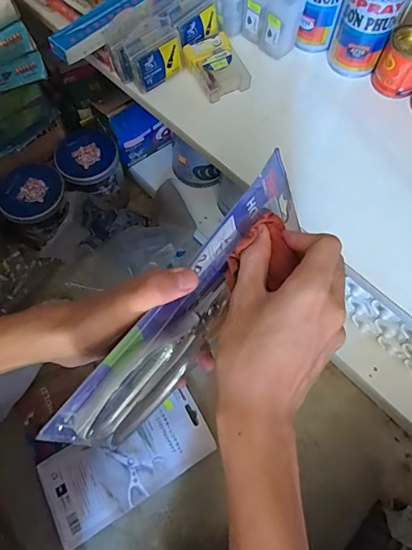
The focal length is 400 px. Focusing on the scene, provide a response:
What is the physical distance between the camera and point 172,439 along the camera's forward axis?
0.692 metres

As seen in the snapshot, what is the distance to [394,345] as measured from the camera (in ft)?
2.195

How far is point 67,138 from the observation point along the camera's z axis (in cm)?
70.8

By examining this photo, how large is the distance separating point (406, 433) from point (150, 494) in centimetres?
43.1

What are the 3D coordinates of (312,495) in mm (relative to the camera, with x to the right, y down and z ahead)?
(166, 336, 695)

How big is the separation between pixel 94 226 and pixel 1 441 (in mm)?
373

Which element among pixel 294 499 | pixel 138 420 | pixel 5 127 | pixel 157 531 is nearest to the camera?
pixel 294 499

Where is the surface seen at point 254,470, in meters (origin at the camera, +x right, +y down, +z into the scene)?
(0.026, 0.105, 0.241)

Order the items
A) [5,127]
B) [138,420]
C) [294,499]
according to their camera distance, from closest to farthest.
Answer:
[294,499], [138,420], [5,127]

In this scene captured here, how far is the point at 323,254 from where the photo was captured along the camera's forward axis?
0.271 m

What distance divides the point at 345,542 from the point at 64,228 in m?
0.640

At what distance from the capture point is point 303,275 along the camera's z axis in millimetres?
265

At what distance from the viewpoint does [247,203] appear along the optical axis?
0.307m

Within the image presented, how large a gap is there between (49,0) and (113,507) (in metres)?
0.753

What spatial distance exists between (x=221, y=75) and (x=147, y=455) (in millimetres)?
582

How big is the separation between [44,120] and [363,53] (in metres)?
0.507

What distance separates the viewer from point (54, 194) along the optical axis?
676mm

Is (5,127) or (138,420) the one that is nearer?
(138,420)

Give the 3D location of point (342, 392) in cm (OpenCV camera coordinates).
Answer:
(23.6, 19.5, 74.5)

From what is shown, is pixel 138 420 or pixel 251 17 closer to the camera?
pixel 138 420

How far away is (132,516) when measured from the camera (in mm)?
667

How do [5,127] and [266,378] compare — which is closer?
[266,378]

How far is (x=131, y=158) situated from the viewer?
770mm
